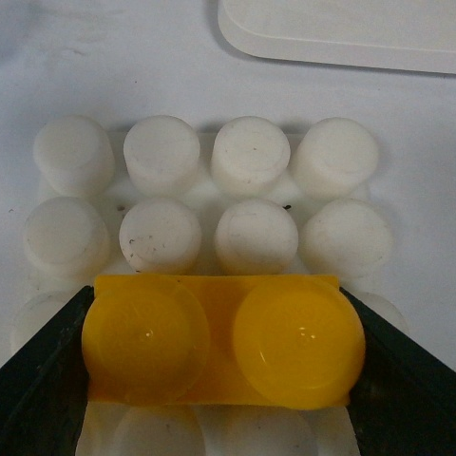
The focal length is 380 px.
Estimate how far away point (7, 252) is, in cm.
14.3
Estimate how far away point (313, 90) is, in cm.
17.2
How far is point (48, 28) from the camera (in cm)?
17.7
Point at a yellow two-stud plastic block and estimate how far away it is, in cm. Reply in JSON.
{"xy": [170, 339], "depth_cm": 7.6}
